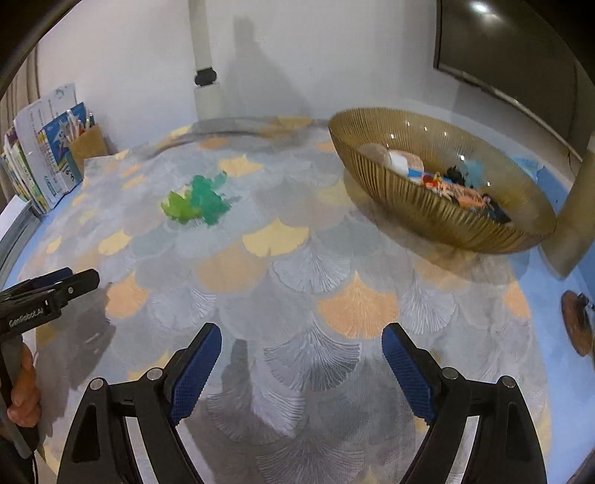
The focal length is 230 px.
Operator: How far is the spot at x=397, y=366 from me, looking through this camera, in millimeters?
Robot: about 87 mm
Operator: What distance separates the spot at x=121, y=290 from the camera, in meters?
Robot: about 0.158 m
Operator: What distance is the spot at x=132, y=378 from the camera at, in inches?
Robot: about 4.4 in
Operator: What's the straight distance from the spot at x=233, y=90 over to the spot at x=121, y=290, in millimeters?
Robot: about 381 mm
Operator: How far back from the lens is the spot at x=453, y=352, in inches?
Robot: about 4.8 in
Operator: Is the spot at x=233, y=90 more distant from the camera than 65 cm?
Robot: no
